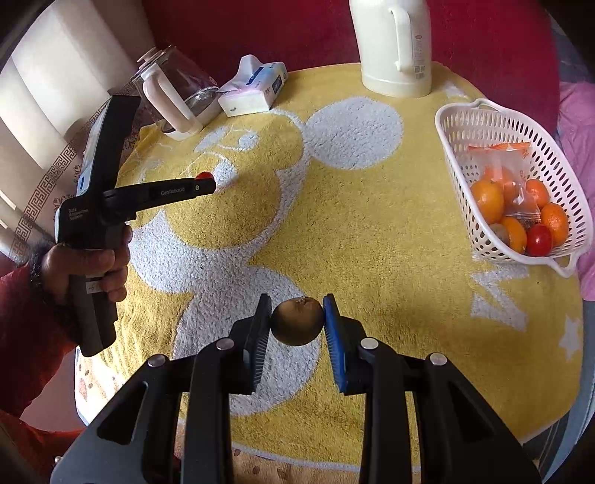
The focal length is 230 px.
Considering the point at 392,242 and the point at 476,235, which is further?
the point at 392,242

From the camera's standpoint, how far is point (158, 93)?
25.0cm

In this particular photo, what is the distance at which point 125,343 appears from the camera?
0.710ft

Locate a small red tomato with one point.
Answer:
(539, 240)

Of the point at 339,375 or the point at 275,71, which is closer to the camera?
the point at 339,375

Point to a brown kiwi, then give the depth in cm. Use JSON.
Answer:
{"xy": [296, 322], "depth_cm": 10.8}

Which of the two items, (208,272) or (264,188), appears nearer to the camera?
(208,272)

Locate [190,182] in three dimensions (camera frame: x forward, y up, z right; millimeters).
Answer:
(176, 52, -89)

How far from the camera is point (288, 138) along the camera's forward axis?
0.282m

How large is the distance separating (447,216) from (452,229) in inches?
0.56

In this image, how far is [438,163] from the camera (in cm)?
20.7

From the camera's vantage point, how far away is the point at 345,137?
0.843 ft

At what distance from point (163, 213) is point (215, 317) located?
19.3 centimetres

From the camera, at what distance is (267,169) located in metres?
0.272

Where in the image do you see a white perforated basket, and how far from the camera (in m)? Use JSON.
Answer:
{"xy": [463, 123], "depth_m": 0.159}

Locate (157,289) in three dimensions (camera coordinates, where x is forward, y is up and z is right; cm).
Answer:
(24.2, -5.6, -16.9)

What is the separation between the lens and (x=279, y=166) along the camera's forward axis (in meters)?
0.269

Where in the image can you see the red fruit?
[204, 174]

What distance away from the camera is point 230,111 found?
35.5 cm

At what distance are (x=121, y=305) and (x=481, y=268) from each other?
1.411 ft
